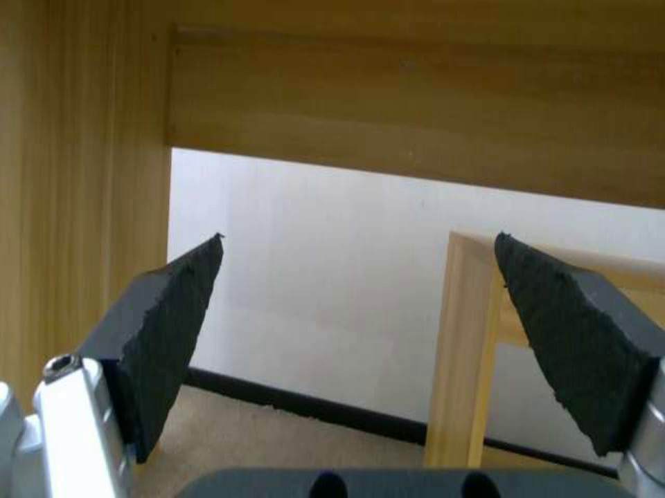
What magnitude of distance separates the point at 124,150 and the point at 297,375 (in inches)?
25.90

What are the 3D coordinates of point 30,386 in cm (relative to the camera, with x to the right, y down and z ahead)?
(-50.0, 17.1, 55.0)

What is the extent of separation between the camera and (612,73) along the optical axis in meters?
0.569

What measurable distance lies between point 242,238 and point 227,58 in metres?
0.444

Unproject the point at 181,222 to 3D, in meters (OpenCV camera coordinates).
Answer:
(-0.496, -0.066, 1.094)

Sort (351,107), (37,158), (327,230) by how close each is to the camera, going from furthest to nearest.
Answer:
1. (327,230)
2. (351,107)
3. (37,158)

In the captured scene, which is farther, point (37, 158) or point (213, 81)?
point (213, 81)

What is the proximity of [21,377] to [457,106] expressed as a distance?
2.694ft

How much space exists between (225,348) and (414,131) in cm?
79.3

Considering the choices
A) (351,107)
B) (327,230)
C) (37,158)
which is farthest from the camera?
(327,230)

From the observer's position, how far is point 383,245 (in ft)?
3.135

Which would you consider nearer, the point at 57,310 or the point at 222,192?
the point at 57,310

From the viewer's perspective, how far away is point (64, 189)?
554mm

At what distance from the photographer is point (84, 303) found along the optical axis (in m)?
0.628

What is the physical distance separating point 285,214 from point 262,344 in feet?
1.048

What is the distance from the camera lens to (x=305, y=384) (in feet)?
3.407

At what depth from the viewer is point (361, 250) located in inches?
38.21

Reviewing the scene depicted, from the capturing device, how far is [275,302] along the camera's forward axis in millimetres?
1042

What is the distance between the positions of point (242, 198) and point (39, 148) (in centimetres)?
55.9

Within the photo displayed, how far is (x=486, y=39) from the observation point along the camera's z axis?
23.44 inches

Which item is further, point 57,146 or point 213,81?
point 213,81

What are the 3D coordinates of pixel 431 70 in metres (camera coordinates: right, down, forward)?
(0.185, -0.253, 0.630)

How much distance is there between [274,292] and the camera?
1.041 m
